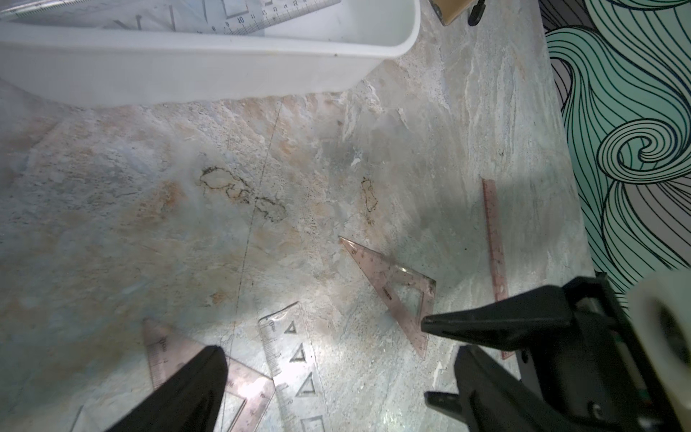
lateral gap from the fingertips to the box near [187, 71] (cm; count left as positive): 7.1
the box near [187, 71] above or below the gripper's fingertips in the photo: above
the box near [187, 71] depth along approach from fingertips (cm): 6.8
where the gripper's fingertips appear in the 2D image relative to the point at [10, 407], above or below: above
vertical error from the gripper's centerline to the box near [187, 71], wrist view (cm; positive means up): 9.5
